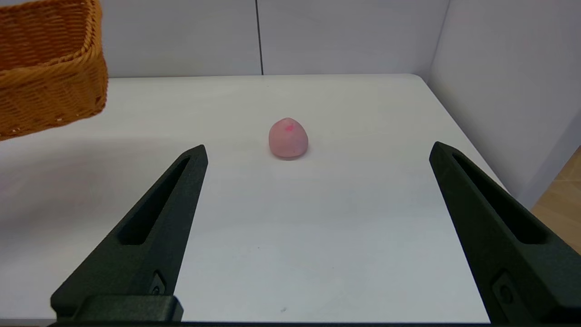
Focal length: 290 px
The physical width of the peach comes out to 56 millimetres.
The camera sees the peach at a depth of 403 millimetres.
